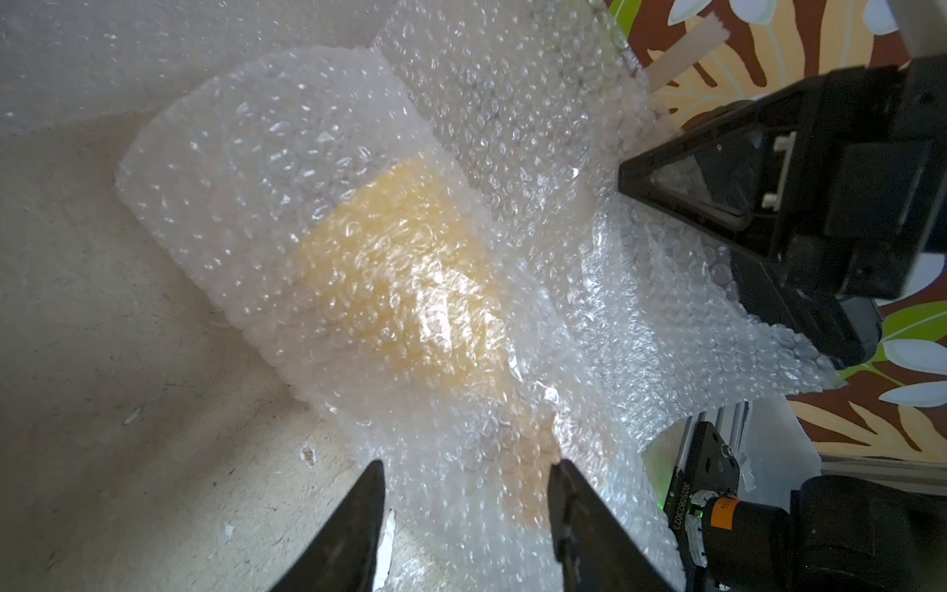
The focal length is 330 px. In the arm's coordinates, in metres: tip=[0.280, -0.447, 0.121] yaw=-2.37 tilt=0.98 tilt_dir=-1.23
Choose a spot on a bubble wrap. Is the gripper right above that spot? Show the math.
Bubble wrap: pixel (294, 183)
Going straight down, the gripper lands at: (367, 461)
Gap right in the image ≈ -0.060 m
Gap up in the image ≈ 0.083 m
Image right, in the arm's axes = (cos(yaw), sin(yaw)) = (cos(-2.37), sin(-2.37)) = (-0.717, -0.697)
Image up, in the arm's axes = (-sin(yaw), cos(yaw)) = (0.697, -0.717)
Move = gap right × image right + gap up × image up = -0.060 × (-0.717, -0.697) + 0.083 × (0.697, -0.717) = (0.101, -0.018) m
Goal = tip + move = (0.280, -0.447) + (0.101, -0.018) = (0.381, -0.465) m
Distance to move = √(0.101² + (-0.018)²) = 0.103 m
Lined up (within 0.02 m)? 0.103 ≥ 0.02, so no
